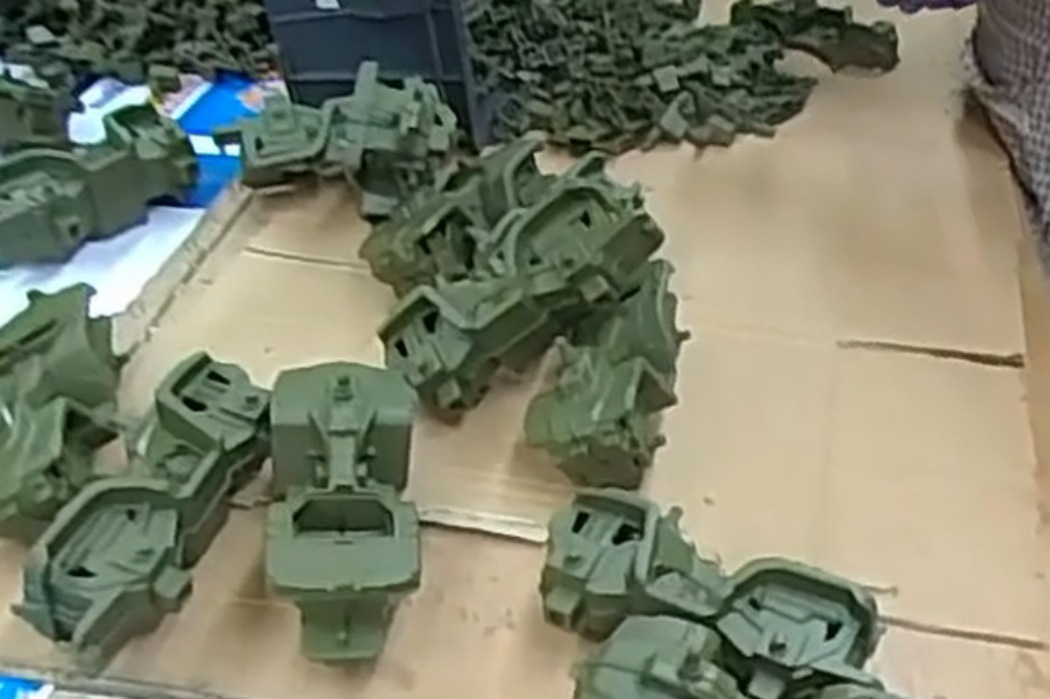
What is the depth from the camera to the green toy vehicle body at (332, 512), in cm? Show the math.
Edges: (343, 362), (341, 661)
Real size across the view ≈ 16.5 cm
Size in the image = √((343 − 341)² + (661 − 362)²) = 299 px
Focal length ≈ 1260 px
Depth = focal length × real size / size in the image = 1260 × 16.5 / 299 = 69.5 cm
